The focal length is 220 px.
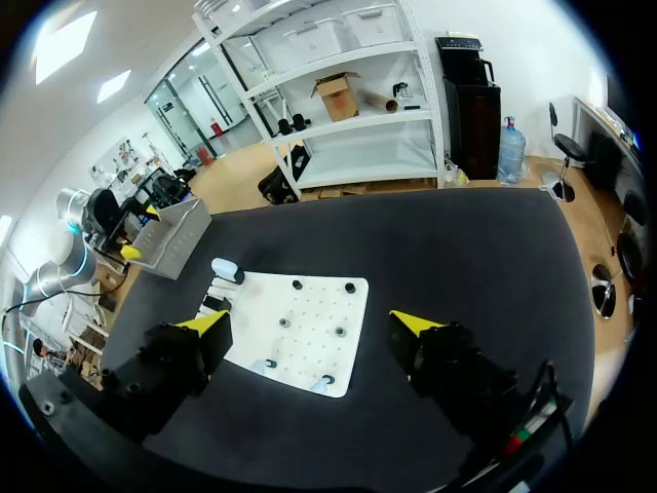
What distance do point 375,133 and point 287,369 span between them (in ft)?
5.947

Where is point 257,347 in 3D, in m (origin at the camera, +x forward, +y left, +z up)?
(0.273, 0.083, -0.153)

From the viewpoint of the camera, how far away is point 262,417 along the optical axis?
0.203m

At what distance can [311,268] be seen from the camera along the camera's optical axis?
0.339 m

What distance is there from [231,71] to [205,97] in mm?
2869

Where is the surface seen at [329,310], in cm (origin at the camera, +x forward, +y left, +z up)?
(27.6, -1.7, -9.4)

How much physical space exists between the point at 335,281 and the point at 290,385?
15.6 centimetres

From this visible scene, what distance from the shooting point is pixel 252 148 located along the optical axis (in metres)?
3.444

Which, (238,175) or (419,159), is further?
(238,175)

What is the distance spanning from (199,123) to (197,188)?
1.486 metres

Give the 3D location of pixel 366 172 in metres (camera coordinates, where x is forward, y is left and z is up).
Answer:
(1.453, -0.360, 0.476)

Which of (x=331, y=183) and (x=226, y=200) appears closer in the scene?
(x=331, y=183)

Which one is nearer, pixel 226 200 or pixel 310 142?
pixel 310 142

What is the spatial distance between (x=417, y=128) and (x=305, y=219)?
1.562 meters

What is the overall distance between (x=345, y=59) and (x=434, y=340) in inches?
48.54

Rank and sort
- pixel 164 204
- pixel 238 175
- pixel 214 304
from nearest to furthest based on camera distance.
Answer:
1. pixel 214 304
2. pixel 164 204
3. pixel 238 175

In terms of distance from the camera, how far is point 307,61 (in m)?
1.227

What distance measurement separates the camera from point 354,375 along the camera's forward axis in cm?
21.1

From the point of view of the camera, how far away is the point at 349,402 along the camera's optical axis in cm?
19.1

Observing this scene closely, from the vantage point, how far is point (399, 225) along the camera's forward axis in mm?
329

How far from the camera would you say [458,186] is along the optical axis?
3.750ft

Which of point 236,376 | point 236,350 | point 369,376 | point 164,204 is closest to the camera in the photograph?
point 369,376

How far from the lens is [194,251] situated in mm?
517
